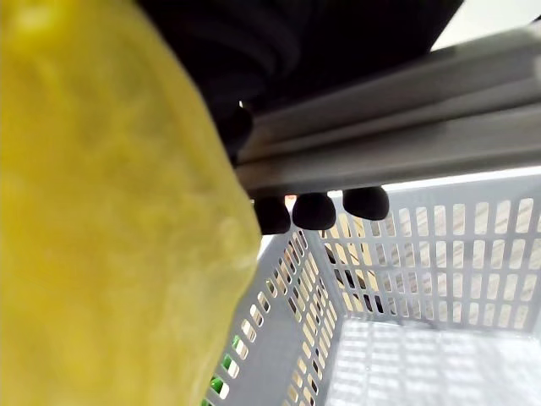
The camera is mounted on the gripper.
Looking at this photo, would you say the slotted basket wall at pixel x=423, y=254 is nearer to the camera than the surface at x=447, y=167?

no

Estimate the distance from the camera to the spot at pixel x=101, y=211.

2.1 inches

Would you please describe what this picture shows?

A blurry yellow object is close to the camera on the left, with dark fingertips curled around a grey bar above a light grey slotted plastic basket.

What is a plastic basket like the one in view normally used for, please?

Holding and carrying items

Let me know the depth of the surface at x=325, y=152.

3.1 inches

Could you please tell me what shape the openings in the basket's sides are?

Rounded rectangular slots

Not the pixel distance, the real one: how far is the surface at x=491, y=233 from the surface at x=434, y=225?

1.5 inches

